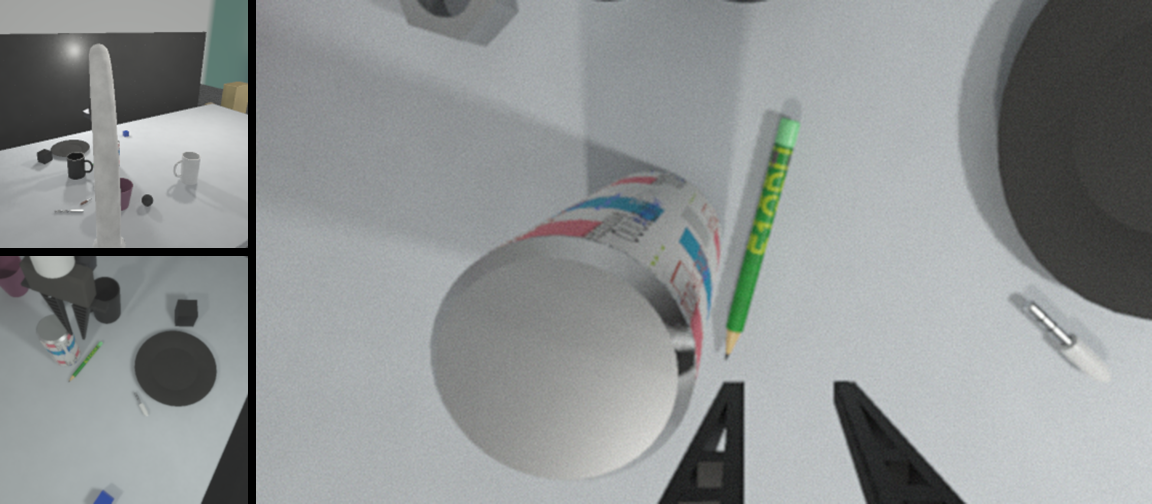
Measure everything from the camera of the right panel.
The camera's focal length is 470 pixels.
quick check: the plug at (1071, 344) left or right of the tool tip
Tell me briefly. The plug at (1071, 344)? right.
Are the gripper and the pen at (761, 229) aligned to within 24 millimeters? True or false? True.
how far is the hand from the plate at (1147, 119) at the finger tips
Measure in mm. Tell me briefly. 222 millimeters from the fingertips.
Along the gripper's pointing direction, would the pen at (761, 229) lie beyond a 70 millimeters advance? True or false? True.
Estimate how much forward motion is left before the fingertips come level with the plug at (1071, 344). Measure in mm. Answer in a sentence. The plug at (1071, 344) is 119 millimeters ahead.
